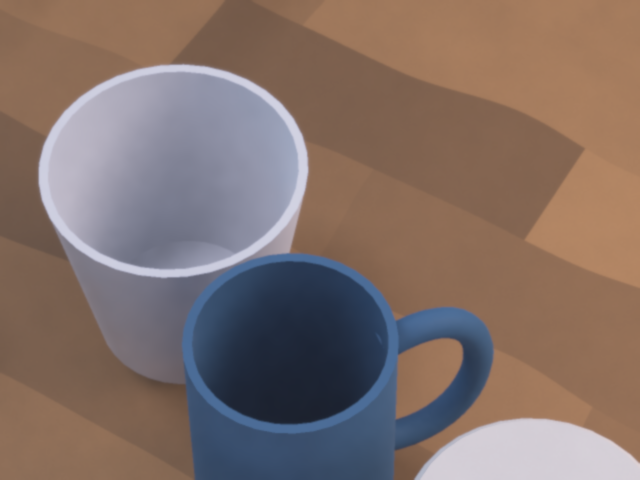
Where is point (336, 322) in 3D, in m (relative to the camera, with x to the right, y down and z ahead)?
(0.005, 0.026, 0.763)

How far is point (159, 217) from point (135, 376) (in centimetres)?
5.9

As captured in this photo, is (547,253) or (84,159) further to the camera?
(547,253)

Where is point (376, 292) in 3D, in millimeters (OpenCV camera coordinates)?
(17, 16, 734)

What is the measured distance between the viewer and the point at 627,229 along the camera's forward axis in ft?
2.862

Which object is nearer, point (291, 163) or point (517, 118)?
point (291, 163)

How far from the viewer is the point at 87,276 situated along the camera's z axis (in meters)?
0.784

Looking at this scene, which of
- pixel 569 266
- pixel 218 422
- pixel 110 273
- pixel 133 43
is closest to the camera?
pixel 218 422

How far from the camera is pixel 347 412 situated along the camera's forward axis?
709mm

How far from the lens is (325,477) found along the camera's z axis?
28.69 inches

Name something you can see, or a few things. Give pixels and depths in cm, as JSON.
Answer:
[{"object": "cup", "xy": [168, 198], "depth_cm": 85.0}]

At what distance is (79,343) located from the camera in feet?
2.771

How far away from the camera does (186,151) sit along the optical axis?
83.5 centimetres

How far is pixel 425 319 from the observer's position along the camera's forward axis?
2.440 feet

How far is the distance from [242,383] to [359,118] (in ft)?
0.504

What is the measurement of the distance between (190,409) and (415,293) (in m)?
0.145

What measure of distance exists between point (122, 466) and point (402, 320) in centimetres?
12.7

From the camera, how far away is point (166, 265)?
859 mm
